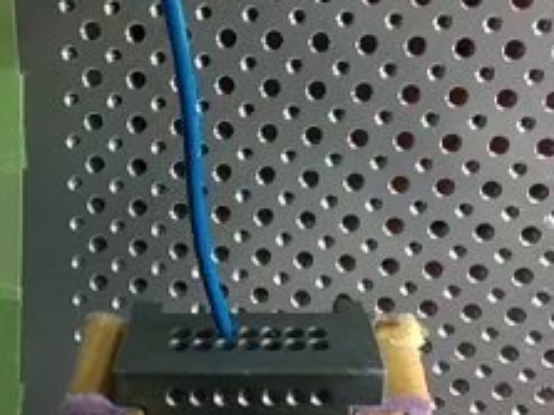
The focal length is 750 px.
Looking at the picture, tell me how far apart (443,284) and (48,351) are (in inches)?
7.87

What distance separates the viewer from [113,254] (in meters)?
0.358

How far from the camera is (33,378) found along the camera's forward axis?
383 mm

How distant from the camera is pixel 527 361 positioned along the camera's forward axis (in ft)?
1.190

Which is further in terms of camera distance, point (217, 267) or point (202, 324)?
point (217, 267)

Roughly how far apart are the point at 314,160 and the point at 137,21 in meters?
0.098

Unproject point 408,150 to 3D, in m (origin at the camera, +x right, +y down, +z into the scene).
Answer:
(0.058, -0.025, 0.335)

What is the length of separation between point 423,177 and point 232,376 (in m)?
0.239

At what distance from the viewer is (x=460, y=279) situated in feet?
1.154

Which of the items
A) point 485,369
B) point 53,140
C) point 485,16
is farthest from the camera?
point 485,369

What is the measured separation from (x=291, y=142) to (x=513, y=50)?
100 millimetres

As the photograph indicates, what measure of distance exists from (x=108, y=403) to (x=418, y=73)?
0.242 metres

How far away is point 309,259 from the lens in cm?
35.8

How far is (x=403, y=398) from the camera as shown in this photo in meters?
0.120

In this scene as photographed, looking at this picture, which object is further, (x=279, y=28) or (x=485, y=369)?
(x=485, y=369)

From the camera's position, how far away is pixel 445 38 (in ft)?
1.048

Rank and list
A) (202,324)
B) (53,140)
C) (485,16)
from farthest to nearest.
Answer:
(53,140), (485,16), (202,324)

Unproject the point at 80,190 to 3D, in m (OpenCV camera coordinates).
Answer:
(-0.092, -0.008, 0.349)

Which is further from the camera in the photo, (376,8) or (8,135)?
(8,135)

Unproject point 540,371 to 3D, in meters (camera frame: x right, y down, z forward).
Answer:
(0.126, 0.079, 0.364)

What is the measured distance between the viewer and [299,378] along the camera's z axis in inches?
4.44

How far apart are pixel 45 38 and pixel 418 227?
0.614 ft

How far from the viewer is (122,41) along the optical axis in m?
0.327
